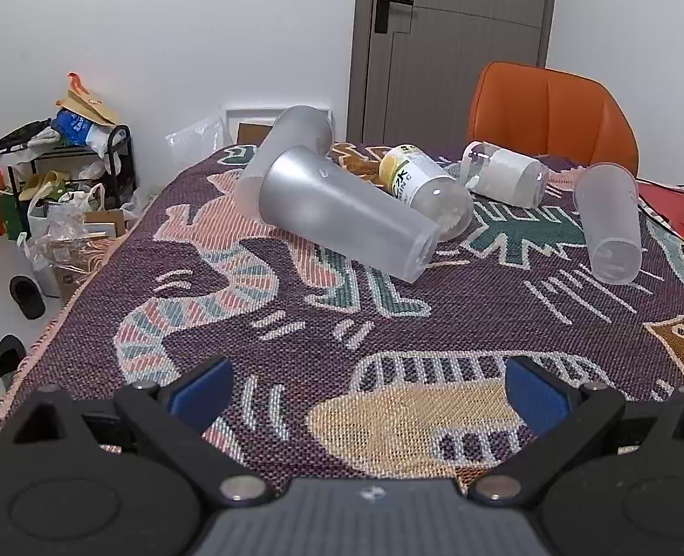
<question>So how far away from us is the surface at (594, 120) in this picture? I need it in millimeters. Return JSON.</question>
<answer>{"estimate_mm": 891}</answer>
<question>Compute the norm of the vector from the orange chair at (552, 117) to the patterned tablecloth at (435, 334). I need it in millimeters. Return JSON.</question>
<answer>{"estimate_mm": 889}</answer>
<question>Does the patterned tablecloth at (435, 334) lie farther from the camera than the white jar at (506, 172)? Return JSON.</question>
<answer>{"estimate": false}</answer>
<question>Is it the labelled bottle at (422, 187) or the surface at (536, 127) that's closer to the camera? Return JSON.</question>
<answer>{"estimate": "labelled bottle at (422, 187)"}</answer>
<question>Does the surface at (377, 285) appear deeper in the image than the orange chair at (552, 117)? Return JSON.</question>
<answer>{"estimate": false}</answer>
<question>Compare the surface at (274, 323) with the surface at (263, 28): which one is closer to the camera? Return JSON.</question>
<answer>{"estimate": "surface at (274, 323)"}</answer>
